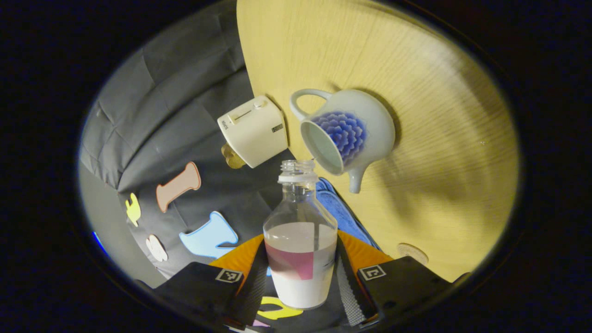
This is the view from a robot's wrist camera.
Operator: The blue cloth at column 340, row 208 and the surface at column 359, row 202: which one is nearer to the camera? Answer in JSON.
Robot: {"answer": "surface at column 359, row 202"}
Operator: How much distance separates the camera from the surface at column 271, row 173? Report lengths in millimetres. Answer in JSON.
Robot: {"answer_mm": 547}
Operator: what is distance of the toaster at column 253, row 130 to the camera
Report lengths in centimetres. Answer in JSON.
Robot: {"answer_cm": 34.3}
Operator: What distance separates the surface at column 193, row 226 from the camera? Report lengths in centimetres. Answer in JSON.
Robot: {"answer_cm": 46.9}
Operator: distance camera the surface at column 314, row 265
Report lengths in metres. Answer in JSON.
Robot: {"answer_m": 0.087}
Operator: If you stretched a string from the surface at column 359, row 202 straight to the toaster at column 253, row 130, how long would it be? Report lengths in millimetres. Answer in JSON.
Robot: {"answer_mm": 314}
